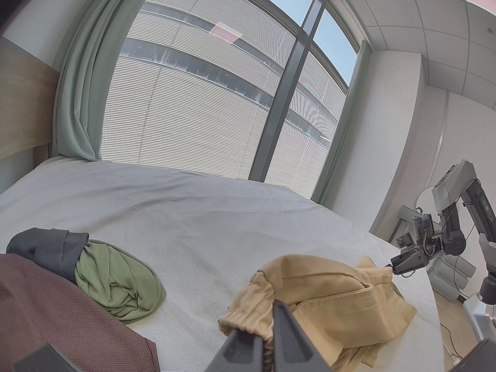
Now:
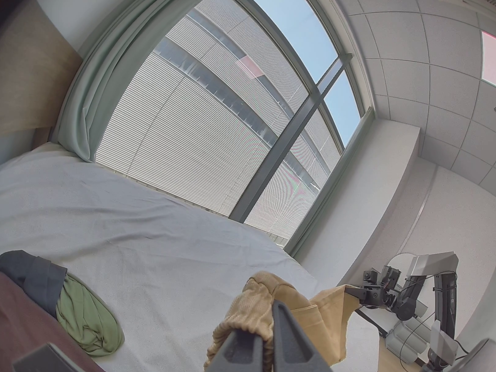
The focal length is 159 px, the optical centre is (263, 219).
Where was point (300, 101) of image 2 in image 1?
[287, 54]
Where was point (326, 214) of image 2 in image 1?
[344, 160]
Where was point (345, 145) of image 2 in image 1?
[348, 84]
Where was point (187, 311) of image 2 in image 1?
[233, 253]
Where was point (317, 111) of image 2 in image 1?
[309, 54]
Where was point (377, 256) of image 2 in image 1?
[406, 192]
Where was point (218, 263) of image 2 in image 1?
[252, 213]
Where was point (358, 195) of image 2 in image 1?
[374, 134]
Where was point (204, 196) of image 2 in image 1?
[219, 166]
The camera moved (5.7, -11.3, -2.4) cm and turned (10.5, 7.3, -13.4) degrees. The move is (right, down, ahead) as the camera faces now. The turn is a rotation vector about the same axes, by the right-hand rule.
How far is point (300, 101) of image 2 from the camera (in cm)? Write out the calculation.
In image 1: (287, 54)
Lens distortion: too large to triangulate
Estimated depth ≈ 147.5 cm
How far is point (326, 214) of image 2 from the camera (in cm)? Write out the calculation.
In image 1: (344, 160)
Lens distortion: too large to triangulate
Estimated depth ≈ 220.3 cm
